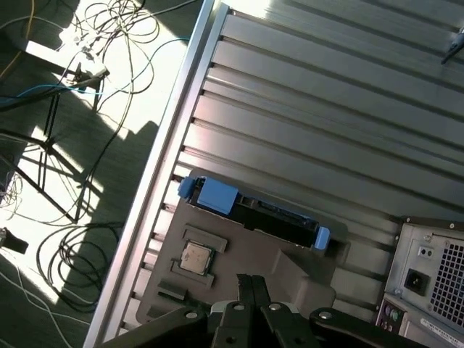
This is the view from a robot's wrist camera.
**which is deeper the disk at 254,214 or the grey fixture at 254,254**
the grey fixture

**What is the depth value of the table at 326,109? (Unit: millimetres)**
385 mm

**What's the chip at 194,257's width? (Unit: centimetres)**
3.5 cm

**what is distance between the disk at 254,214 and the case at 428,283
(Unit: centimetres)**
24.1 cm

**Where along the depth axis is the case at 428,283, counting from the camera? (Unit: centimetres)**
31.7 cm

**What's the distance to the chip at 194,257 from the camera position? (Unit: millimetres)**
350 mm

